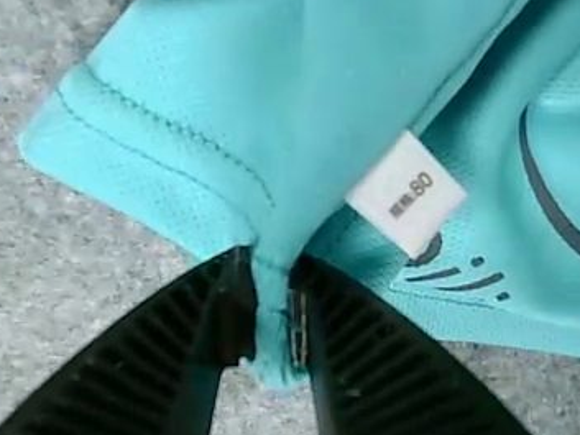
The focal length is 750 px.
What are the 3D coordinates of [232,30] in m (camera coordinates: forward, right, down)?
(0.133, -0.010, -0.034)

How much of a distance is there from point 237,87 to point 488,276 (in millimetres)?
67

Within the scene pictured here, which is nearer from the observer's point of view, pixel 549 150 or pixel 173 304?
pixel 173 304

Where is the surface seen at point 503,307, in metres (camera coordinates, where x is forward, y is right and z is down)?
(0.162, 0.046, 0.019)

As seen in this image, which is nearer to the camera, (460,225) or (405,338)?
(405,338)

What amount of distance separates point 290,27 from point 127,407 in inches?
2.82

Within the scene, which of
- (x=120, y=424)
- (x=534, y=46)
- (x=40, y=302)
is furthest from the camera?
(x=40, y=302)

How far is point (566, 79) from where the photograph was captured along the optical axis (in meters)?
0.14

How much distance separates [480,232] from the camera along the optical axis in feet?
0.51

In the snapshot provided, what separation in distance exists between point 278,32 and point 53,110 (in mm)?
49

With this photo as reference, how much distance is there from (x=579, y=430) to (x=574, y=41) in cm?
10.3

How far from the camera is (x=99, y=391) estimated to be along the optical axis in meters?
0.10

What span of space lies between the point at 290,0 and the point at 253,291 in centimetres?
5.2

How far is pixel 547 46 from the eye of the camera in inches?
5.42

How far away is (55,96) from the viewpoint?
5.84 inches

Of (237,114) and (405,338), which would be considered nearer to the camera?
(405,338)

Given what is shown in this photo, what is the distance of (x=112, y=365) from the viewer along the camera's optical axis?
10.1 cm

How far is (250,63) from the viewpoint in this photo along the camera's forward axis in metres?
0.14

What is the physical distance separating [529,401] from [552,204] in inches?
2.32

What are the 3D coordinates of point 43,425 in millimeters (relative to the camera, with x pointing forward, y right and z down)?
(91, -29, 24)

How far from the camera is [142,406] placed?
95 mm

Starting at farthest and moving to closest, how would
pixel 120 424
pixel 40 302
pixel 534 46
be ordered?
pixel 40 302 → pixel 534 46 → pixel 120 424

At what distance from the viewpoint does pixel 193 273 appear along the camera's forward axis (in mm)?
123
